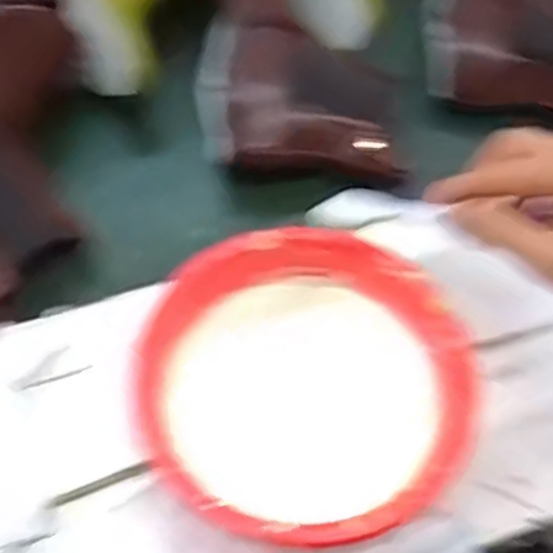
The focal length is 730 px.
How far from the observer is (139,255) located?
59.1 cm

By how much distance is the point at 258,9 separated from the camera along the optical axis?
63.0 centimetres

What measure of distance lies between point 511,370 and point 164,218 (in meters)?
0.300

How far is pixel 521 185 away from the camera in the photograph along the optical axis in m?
0.385

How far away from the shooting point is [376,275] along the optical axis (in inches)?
17.91

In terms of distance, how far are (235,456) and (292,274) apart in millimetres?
119

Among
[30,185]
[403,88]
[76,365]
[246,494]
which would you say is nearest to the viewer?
[246,494]

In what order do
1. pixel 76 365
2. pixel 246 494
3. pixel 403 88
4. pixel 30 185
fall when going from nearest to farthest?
pixel 246 494 < pixel 76 365 < pixel 30 185 < pixel 403 88

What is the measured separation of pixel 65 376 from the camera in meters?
0.484

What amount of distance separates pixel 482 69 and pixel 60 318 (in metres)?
0.423

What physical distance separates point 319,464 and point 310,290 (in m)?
0.110

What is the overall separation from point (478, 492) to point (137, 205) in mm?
357

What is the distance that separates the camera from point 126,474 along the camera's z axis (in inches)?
17.46

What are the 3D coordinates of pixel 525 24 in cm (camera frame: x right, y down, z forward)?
(21.4, -21.7, 64.5)

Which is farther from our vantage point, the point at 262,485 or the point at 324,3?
the point at 324,3

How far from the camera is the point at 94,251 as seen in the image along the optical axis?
0.578 m

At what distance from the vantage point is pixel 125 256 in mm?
591

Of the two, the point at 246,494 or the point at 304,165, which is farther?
the point at 304,165

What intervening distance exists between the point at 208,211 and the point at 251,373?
193mm

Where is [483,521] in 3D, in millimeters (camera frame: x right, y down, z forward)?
(126, 150, 440)

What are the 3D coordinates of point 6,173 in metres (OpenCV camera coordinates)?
(-0.201, -0.077, 0.545)

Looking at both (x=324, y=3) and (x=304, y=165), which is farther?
(x=324, y=3)

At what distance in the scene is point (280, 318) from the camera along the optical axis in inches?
18.07
